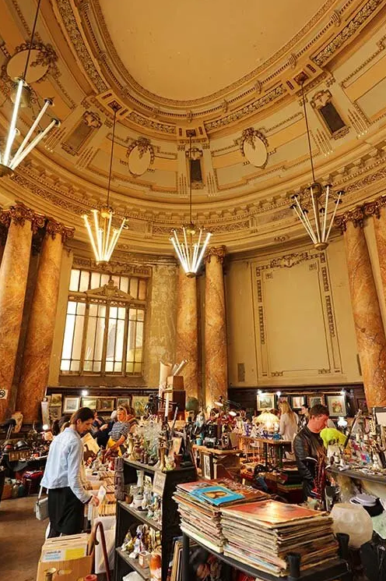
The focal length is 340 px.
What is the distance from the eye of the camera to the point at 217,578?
206cm

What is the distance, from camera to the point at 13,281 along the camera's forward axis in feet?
24.9

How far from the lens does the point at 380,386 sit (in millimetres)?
7171

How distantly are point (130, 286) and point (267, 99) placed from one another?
6694 mm

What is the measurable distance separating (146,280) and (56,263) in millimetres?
3215

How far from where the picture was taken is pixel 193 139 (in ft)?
33.9

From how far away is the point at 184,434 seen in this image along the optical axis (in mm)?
2846

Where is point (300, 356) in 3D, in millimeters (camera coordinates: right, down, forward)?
(2961, 1801, 9580)

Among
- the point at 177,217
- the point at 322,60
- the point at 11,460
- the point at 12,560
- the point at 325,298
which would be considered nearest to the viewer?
the point at 12,560

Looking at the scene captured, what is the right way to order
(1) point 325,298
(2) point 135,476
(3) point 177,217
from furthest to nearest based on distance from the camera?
(3) point 177,217, (1) point 325,298, (2) point 135,476

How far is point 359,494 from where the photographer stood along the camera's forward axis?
111 inches

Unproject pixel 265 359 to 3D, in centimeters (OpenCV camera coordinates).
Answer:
(212, 198, 1016)

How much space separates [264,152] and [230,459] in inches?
347

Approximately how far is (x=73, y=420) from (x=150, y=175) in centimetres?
873

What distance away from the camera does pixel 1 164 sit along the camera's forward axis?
3601mm

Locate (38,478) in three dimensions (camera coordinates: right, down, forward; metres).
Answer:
(-2.89, 3.49, 6.56)

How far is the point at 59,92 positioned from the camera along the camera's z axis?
320 inches

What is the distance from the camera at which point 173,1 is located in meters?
7.09

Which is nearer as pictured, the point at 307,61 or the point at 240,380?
the point at 307,61

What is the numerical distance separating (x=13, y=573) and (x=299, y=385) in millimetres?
7377

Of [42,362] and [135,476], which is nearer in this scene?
[135,476]

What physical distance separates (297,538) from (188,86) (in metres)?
10.1

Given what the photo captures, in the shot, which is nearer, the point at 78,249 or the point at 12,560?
the point at 12,560
